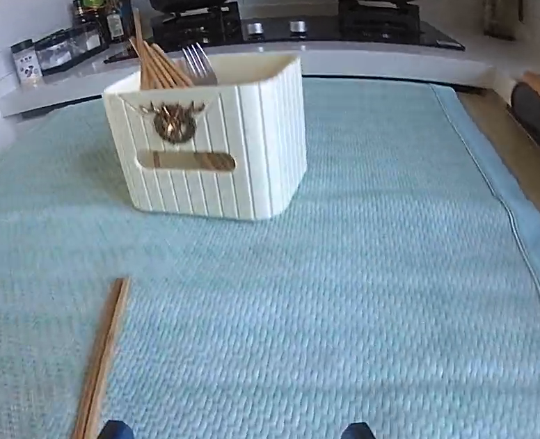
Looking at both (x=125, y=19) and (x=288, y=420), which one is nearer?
(x=288, y=420)

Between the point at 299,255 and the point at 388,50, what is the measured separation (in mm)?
538

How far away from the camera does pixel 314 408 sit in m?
0.218

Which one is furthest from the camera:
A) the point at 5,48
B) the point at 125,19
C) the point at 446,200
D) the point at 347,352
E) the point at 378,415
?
the point at 125,19

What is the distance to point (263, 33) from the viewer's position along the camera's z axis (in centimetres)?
85.5

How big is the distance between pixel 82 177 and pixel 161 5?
63.1 cm

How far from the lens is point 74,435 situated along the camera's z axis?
0.204 meters

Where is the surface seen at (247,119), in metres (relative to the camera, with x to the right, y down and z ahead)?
(-0.016, -0.077, 0.321)

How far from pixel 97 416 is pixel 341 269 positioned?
198 mm

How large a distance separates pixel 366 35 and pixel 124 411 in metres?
0.830

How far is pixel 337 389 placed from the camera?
22.8 cm

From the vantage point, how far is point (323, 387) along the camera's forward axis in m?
0.230

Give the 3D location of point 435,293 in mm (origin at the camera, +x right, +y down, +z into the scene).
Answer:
(120, 48, 288)

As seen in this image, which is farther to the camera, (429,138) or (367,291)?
(429,138)

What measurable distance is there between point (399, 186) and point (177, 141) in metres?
0.215

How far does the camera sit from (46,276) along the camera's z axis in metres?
0.340

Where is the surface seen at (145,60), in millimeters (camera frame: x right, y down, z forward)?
(-125, -173, 416)

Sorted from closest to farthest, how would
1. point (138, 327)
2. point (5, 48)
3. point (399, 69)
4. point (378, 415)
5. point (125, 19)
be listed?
point (378, 415)
point (138, 327)
point (399, 69)
point (5, 48)
point (125, 19)

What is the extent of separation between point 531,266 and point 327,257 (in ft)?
0.571

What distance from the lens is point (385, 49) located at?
0.709 metres

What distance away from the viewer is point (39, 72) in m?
0.857

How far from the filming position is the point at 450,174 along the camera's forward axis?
433mm

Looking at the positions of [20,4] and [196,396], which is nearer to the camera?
[196,396]
